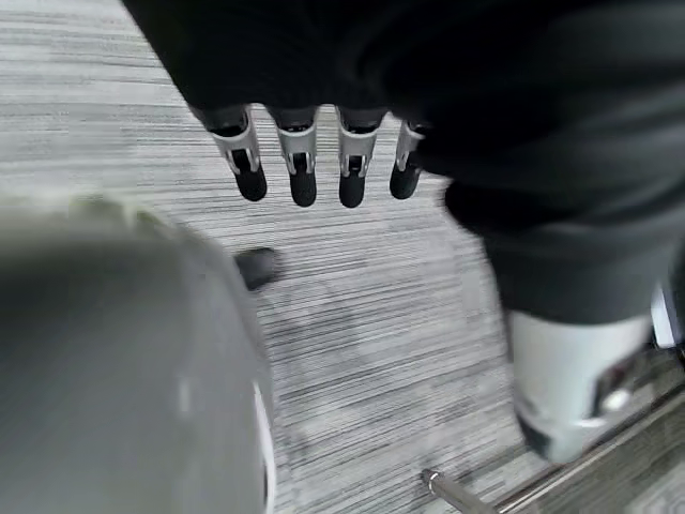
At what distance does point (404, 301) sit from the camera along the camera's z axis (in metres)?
0.751

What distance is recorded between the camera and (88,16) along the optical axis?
60.1 cm

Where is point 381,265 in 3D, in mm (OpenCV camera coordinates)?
(71, -24, 743)

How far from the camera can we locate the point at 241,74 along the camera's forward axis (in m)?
0.075

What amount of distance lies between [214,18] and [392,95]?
0.116 feet

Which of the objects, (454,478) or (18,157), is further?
(454,478)

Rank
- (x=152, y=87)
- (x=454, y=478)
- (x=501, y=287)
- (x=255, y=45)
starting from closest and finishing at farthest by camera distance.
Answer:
(x=255, y=45) < (x=501, y=287) < (x=152, y=87) < (x=454, y=478)

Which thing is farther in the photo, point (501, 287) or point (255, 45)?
point (501, 287)

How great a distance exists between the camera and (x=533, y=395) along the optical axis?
104mm

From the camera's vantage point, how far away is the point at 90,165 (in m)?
0.570

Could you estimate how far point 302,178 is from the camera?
0.171 meters

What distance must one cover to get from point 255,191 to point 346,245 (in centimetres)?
55.3

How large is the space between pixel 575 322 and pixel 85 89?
79.4 centimetres

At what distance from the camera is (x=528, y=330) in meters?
0.090

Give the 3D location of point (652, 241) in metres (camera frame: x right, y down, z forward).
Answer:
(0.056, -0.006, 0.062)

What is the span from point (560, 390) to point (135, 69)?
2.634ft

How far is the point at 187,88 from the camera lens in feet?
0.269

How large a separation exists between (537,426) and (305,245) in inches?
23.87

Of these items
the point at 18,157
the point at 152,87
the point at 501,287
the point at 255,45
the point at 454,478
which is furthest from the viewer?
the point at 454,478

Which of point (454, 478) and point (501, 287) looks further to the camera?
point (454, 478)

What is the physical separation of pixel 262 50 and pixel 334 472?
2.337 ft

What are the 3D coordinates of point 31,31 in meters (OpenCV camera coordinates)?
(-0.548, -0.422, 0.567)

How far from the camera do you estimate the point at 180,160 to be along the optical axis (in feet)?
2.045
